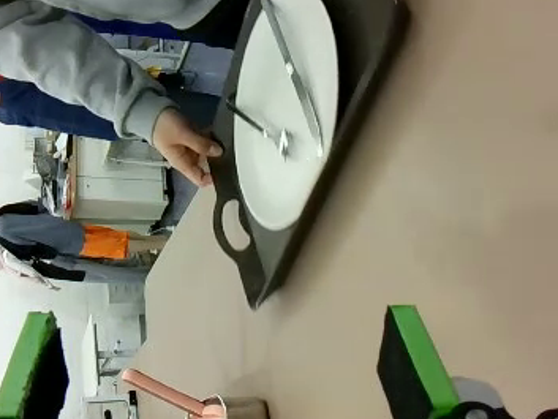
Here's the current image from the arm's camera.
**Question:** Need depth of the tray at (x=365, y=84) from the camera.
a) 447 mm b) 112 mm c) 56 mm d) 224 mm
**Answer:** a

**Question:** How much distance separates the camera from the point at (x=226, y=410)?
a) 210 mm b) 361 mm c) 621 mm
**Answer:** c

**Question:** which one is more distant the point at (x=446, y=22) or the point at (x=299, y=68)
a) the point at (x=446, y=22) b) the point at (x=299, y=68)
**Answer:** b

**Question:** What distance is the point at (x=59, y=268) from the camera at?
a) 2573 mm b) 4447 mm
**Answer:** b

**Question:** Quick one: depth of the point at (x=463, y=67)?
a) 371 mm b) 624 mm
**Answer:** a

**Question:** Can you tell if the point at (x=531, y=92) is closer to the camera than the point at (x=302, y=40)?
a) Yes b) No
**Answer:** a

